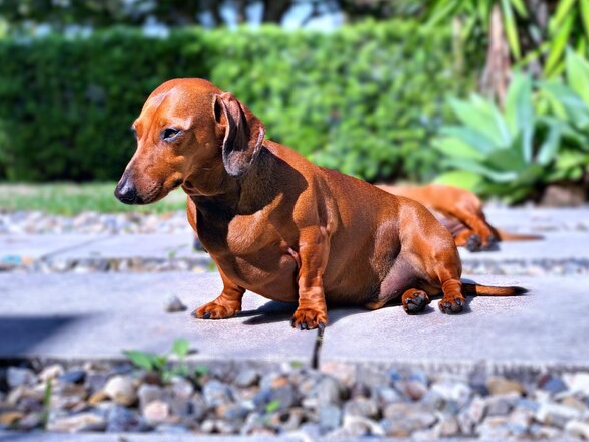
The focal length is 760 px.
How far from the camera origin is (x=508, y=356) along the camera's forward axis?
0.75 meters

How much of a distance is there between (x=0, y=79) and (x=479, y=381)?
1082 centimetres

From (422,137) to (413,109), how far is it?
14.4 inches

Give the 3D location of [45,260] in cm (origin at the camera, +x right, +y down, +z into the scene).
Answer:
(-111, 18, 340)

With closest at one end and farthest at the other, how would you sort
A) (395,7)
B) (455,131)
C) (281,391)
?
(281,391)
(455,131)
(395,7)

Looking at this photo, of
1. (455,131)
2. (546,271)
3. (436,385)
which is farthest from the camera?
(455,131)

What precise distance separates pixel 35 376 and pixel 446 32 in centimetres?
918

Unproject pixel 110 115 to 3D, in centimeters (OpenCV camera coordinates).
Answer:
(-245, -141, 1008)

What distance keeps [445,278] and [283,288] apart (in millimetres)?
181

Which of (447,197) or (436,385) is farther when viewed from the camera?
(447,197)

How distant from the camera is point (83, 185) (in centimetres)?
940

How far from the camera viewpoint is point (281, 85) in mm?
9224

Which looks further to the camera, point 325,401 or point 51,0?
point 51,0

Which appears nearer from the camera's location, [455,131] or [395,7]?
[455,131]

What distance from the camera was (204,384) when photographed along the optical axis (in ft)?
4.14

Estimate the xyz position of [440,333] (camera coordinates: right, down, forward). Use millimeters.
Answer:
(142, 109, 736)

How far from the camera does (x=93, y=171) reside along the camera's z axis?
1037 centimetres

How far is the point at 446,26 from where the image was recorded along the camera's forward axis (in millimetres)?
10022

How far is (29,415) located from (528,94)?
19.6 feet

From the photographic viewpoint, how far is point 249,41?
960 centimetres

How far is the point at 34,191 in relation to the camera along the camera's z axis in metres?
9.26

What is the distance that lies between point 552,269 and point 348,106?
22.1 feet

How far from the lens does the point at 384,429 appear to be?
152cm
